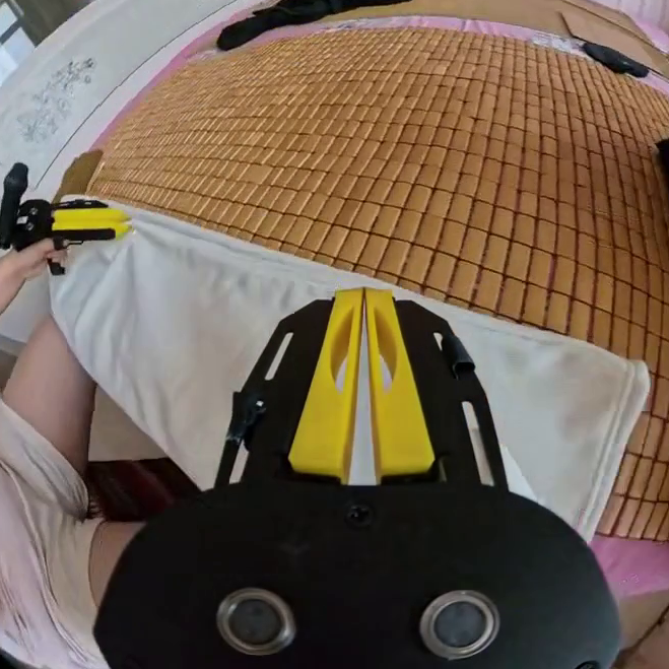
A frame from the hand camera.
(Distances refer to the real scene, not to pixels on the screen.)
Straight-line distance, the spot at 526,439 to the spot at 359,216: 10.8 in.
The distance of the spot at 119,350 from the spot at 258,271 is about 9.3 in.
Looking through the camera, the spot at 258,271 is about 11.8 in away.
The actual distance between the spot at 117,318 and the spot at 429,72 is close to 24.8 in.
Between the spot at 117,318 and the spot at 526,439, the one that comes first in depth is the spot at 526,439.
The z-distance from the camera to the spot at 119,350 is 13.0 in.
